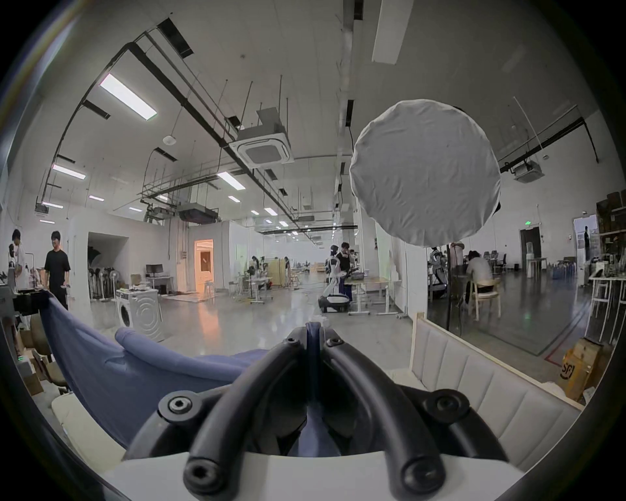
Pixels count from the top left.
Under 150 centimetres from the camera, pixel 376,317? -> no
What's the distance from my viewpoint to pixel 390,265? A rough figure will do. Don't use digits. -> three hundred sixty-three centimetres
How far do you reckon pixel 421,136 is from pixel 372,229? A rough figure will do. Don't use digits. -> five hundred forty-eight centimetres
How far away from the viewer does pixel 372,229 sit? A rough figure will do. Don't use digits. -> five hundred ninety-one centimetres
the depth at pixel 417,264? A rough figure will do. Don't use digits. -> two hundred sixty-one centimetres
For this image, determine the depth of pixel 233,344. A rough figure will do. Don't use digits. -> two hundred forty-four centimetres
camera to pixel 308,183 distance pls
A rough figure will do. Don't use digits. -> eight hundred nineteen centimetres
